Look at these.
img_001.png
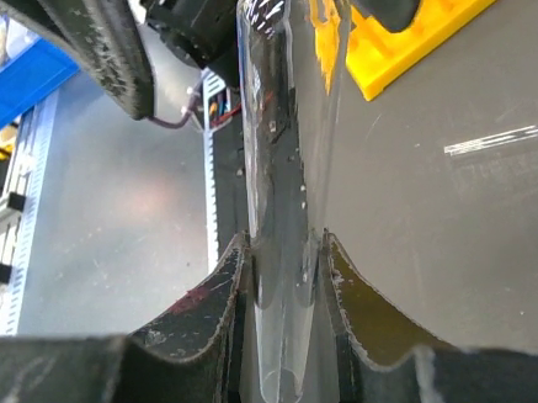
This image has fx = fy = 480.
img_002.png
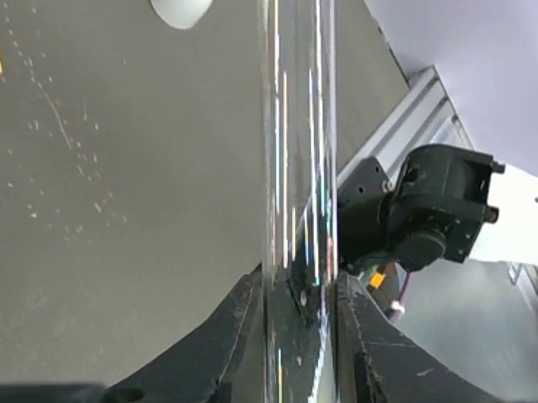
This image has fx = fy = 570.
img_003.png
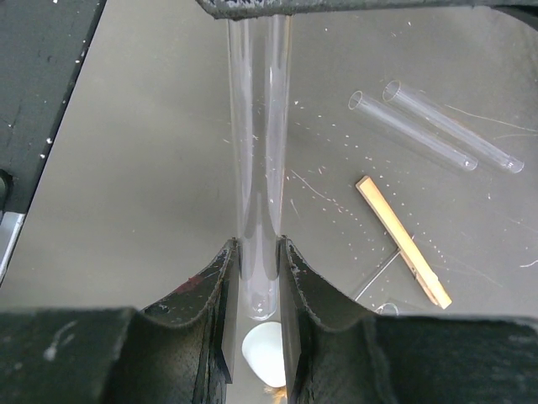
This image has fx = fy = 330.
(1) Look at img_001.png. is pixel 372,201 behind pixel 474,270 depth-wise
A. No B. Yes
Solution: B
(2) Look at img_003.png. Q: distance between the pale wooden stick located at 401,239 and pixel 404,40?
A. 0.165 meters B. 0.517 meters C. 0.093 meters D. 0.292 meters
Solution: A
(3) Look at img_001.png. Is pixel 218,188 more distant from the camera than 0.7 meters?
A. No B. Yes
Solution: A
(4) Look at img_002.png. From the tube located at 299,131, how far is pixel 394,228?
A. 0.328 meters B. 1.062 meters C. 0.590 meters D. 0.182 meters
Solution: A
